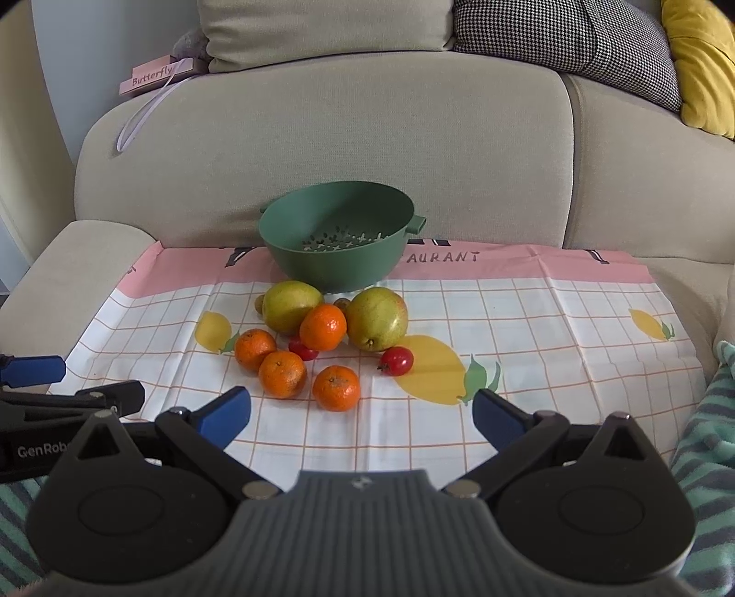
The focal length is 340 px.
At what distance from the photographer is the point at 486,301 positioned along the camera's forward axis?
0.395 metres

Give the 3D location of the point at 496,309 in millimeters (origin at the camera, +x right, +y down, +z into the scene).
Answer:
(157, 2, 384)

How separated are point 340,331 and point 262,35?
0.475 metres

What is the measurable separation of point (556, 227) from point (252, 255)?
1.605 ft

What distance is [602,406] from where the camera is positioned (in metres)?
0.274

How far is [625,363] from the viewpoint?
0.308 meters

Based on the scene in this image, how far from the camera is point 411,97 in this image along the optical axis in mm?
426

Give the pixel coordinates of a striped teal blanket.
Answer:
[708,436]

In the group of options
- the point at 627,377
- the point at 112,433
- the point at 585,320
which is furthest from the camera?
the point at 585,320

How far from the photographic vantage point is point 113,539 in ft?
0.113

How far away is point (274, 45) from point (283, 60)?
0.032 meters

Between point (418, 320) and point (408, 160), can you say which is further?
point (408, 160)

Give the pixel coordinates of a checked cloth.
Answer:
(528, 321)

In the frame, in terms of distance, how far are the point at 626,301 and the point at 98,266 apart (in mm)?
829

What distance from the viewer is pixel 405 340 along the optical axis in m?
0.362

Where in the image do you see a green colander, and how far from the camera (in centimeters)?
(340, 236), 51.2 centimeters

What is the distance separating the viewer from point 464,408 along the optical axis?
0.304 metres

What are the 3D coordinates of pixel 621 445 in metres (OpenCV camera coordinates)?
(0.068, 0.036, 0.066)

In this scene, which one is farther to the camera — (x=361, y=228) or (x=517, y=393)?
(x=361, y=228)

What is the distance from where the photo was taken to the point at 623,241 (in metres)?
0.487
